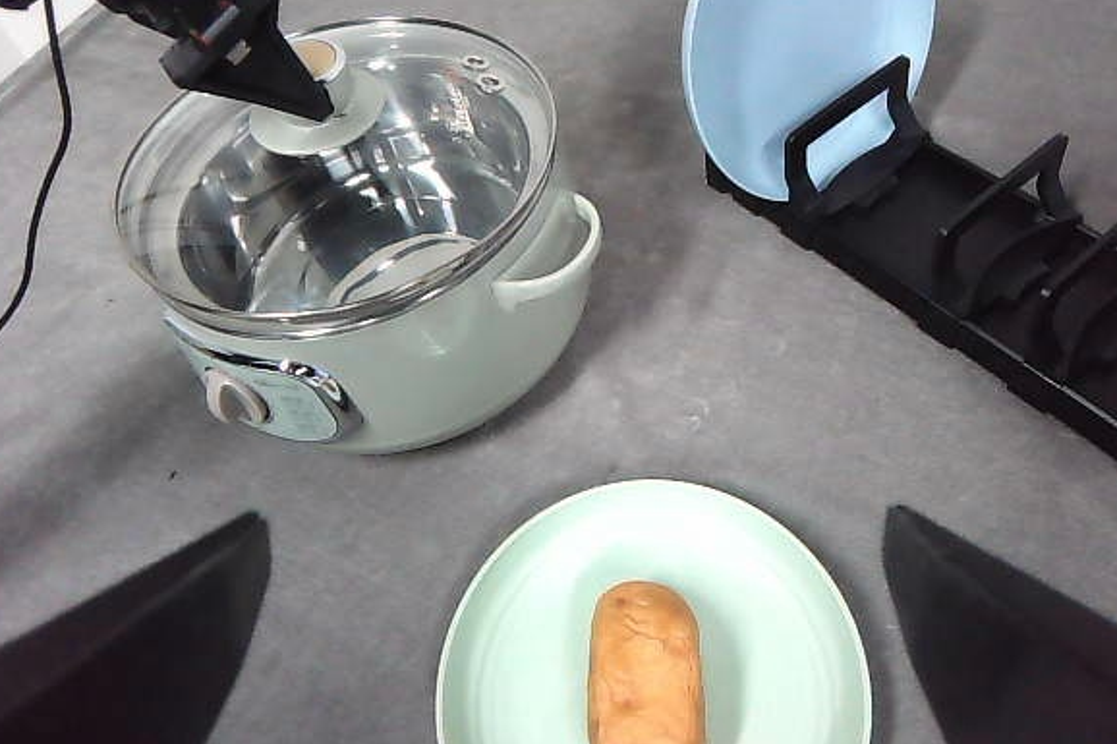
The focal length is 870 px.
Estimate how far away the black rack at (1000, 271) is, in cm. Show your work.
Actual size ≈ 12.9 cm
Edge pixels: (936, 338), (1064, 152)
Size in pixels = √((1064 − 936)² + (338 − 152)²) = 226 px
Depth = focal length × actual size / size in pixels = 870 × 12.9 / 226 = 49.7 cm
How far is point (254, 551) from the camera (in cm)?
11.3
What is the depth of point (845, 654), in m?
0.404
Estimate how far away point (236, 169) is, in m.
0.534
